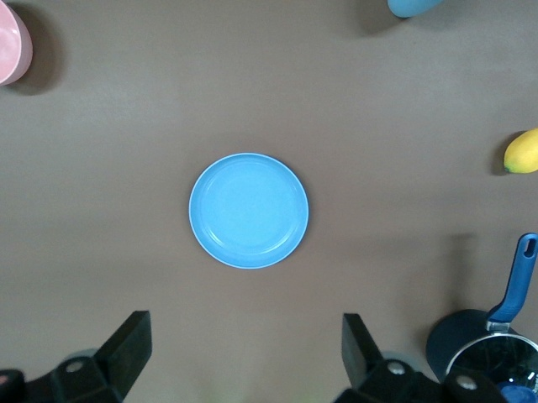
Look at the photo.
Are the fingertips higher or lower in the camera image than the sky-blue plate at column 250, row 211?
Lower
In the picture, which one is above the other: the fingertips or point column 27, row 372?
The fingertips
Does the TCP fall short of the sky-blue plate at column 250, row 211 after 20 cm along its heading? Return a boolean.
True
